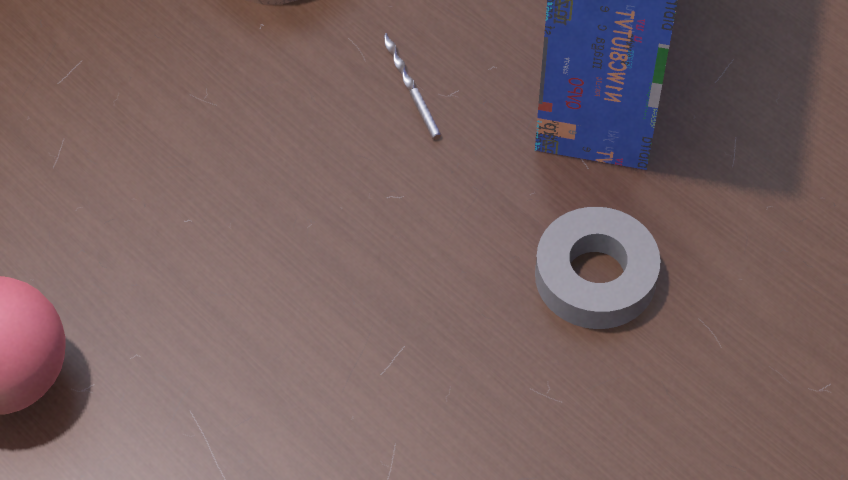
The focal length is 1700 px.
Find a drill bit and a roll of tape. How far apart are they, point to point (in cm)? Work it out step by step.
Drill bit: at (413, 91), depth ≈ 101.0 cm
Roll of tape: at (585, 294), depth ≈ 91.9 cm
Gap in the image plane ≈ 15.1 cm
Depth gap = 101.0 − 91.9 = 9.1 cm
Straight-line distance = √(gap in the image plane² + depth gap²) = √(15.1² + 9.1²) = 17.6 cm
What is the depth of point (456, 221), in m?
0.97
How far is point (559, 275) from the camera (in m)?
0.93
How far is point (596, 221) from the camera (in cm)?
94.4
